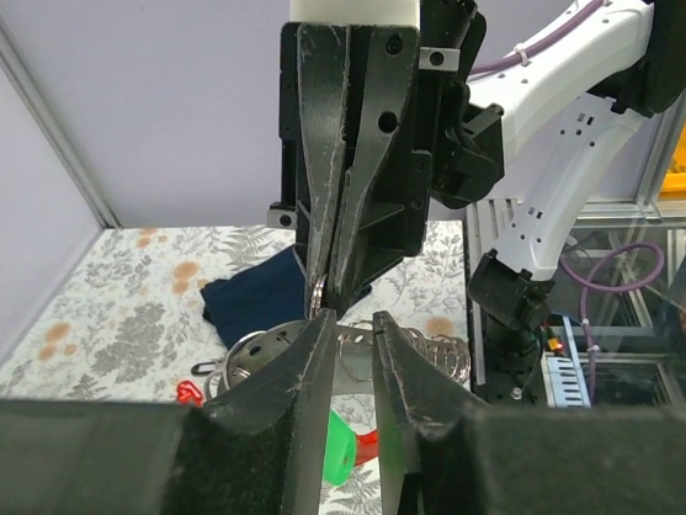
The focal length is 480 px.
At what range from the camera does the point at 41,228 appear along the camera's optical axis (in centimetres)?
86.3

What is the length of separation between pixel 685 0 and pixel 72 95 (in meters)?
0.877

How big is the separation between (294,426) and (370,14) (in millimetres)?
193

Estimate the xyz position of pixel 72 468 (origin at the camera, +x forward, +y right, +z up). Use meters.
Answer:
(0.033, -0.018, -0.014)

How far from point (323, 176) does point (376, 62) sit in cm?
5.4

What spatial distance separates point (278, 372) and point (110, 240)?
0.965 metres

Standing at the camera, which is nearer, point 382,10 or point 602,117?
point 382,10

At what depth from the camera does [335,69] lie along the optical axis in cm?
19.4

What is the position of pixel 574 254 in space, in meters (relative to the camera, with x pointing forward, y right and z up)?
(0.758, 0.374, 0.005)

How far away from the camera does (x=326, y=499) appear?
52.7cm

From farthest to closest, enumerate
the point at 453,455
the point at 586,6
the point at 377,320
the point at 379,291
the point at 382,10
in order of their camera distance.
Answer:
the point at 379,291 > the point at 586,6 > the point at 382,10 > the point at 377,320 > the point at 453,455

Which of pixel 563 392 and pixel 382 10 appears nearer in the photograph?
pixel 382 10

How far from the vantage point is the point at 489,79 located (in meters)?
0.362

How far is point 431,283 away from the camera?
0.738 metres

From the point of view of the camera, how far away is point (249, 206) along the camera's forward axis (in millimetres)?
945

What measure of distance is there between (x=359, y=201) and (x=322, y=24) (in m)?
0.083

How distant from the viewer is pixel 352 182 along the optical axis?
0.177 meters

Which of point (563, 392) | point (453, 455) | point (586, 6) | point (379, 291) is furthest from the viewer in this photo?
point (379, 291)

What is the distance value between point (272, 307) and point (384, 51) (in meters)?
0.563

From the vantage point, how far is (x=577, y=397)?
56.7 centimetres

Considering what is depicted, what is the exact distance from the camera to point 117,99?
827 millimetres

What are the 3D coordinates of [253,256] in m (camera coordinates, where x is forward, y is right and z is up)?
(0.849, -0.158, 0.001)

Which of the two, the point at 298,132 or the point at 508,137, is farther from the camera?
the point at 508,137
